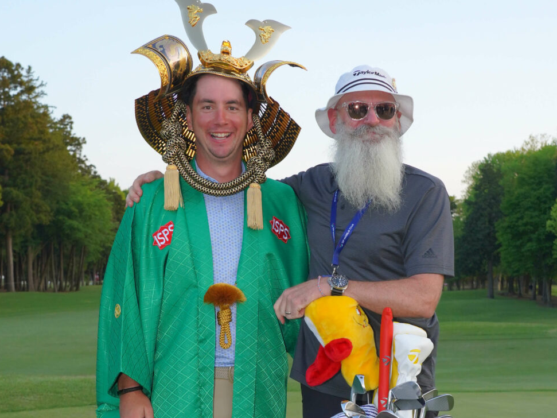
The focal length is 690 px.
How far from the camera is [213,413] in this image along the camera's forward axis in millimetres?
3210

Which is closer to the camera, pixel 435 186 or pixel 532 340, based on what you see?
pixel 435 186

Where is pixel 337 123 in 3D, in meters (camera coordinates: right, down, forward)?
(0.29, -0.42, 3.37)

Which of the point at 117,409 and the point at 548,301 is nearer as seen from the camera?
the point at 117,409

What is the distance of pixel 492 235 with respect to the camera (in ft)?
168

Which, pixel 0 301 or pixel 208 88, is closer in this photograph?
pixel 208 88

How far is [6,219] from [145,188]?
132ft

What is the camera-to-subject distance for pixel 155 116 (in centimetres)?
367

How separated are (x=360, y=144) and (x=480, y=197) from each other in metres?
50.8

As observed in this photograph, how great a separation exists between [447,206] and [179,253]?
49.6 inches

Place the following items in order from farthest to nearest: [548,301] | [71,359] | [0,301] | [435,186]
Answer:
[548,301] → [0,301] → [71,359] → [435,186]

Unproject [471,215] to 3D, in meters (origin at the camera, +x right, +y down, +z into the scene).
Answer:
(14.44, 0.49, 51.38)

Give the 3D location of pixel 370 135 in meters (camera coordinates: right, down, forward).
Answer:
(0.43, -0.34, 3.21)

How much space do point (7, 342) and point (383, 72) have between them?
52.1 feet

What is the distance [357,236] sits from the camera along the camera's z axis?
3.02 metres

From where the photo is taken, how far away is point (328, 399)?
312 cm

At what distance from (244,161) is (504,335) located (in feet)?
54.3

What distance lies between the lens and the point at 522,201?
4387cm

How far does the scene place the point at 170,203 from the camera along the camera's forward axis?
335 centimetres

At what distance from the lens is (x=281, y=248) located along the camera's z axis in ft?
11.4

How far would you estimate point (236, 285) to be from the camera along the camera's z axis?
3.29 m

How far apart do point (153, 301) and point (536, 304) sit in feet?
134

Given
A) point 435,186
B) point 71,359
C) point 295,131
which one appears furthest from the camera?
point 71,359
